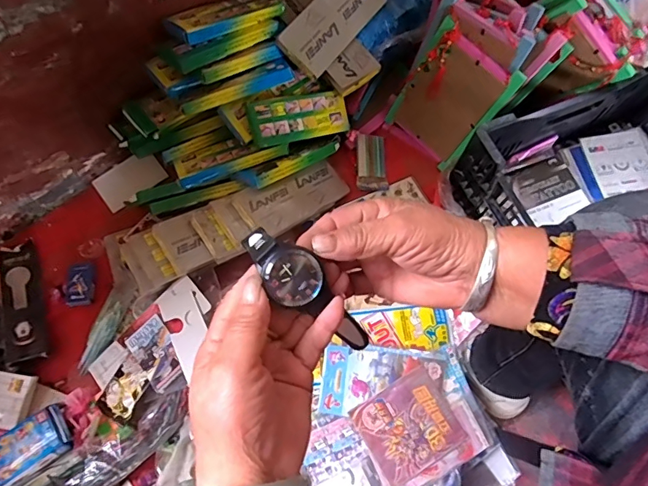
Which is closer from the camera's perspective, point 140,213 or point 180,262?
point 180,262

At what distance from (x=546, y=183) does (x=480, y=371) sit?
367mm

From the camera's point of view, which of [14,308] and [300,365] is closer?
[300,365]

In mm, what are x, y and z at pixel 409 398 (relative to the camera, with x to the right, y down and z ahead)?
(118, 215, 637)

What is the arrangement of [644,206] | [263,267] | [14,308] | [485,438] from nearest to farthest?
[263,267] < [644,206] < [485,438] < [14,308]

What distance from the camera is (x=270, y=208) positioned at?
2.408 feet

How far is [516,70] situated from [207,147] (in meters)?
0.502

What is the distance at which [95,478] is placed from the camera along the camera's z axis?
24.55 inches

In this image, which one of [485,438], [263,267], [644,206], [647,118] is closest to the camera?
[263,267]

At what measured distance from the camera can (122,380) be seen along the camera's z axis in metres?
0.688

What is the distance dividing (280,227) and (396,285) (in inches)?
16.81

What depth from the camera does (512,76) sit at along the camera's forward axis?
27.38 inches

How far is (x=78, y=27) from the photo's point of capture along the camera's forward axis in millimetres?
606

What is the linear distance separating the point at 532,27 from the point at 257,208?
0.510 m

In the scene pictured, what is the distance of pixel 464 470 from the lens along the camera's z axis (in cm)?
63.7

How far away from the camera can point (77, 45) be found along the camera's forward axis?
629mm

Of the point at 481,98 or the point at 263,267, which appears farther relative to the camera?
the point at 481,98

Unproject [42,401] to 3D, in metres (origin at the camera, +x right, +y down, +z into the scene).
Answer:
(-0.430, 0.241, 0.699)

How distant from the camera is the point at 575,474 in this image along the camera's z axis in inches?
14.64

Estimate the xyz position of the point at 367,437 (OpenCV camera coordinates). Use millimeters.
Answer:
(58, 263, 621)

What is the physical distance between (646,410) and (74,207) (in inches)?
34.15

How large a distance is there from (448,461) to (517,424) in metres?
0.165

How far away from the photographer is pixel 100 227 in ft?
2.635
